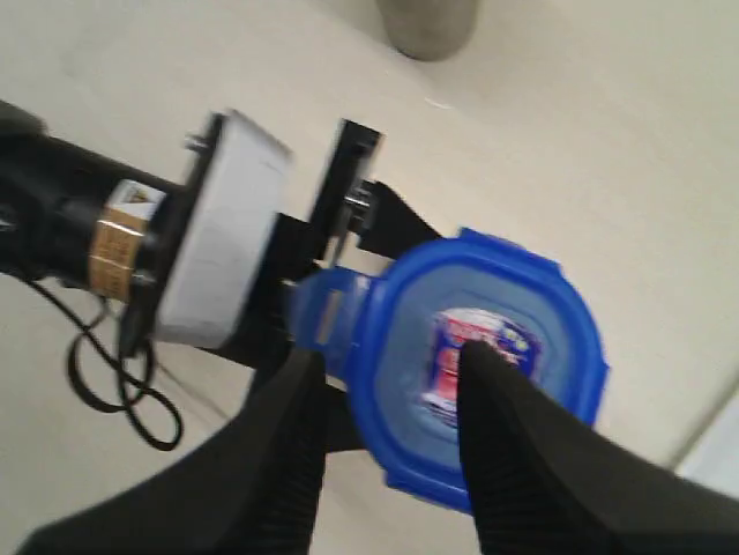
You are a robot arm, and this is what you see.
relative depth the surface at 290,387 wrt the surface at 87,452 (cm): -27.2
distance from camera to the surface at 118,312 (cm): 36.8
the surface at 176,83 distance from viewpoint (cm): 38.1
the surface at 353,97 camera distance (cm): 36.7
